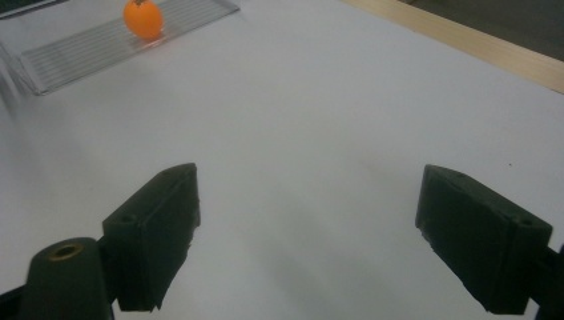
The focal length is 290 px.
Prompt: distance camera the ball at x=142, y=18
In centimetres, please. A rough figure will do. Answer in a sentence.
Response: It's roughly 31 cm from the lens.

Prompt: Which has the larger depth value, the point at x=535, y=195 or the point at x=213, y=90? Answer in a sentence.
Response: The farther one is the point at x=213, y=90.

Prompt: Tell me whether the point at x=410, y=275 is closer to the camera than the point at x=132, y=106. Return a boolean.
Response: True

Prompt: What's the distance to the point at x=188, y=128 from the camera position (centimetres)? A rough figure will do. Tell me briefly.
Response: Estimated at 25 cm.

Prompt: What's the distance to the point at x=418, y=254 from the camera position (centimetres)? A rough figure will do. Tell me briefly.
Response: 18 cm, roughly.

